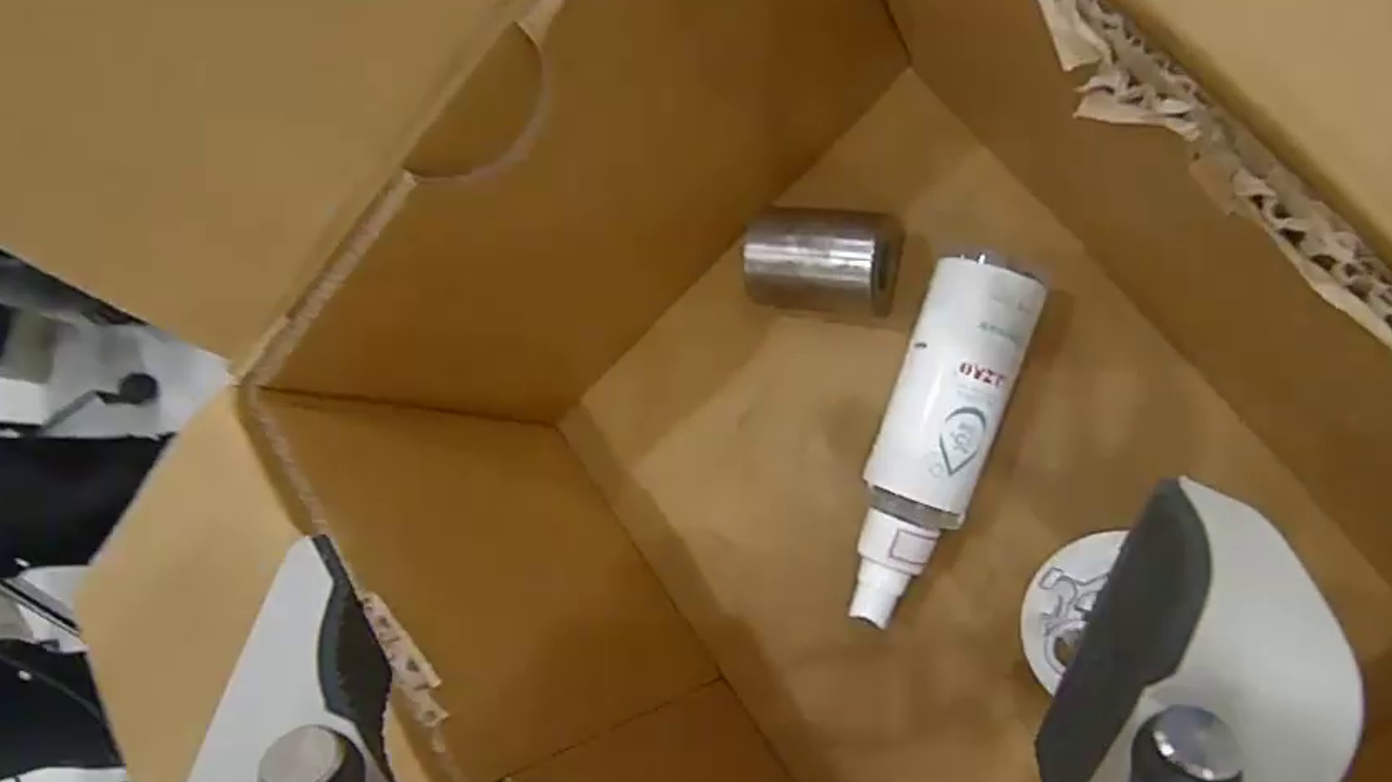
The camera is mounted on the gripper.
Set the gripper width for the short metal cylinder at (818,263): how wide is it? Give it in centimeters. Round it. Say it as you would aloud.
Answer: four centimetres
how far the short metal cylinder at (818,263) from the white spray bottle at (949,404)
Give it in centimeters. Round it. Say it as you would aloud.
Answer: eight centimetres
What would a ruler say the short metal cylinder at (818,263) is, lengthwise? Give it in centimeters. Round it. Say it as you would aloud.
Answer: six centimetres
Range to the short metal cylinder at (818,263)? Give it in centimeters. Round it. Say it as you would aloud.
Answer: thirty centimetres
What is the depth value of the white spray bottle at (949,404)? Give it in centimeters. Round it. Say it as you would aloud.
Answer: twenty-seven centimetres
